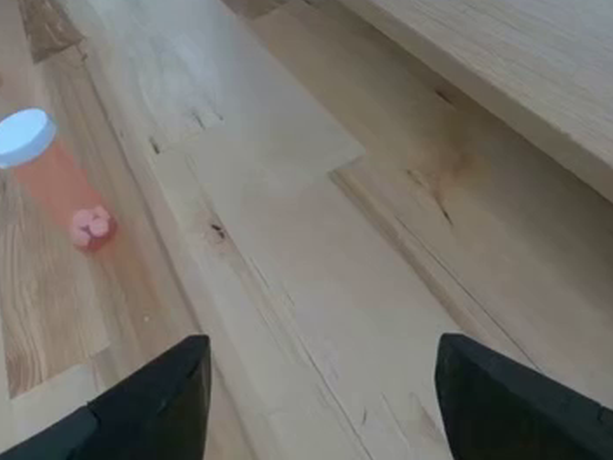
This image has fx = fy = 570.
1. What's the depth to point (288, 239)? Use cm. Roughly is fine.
I'd say 23 centimetres.
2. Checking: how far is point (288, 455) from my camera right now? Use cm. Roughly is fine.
Maybe 17 centimetres.
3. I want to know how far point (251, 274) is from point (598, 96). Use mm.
Looks like 132 millimetres.
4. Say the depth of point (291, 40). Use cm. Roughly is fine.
Maybe 33 centimetres.
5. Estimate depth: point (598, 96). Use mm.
176 millimetres.
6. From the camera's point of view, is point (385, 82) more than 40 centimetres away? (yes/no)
no
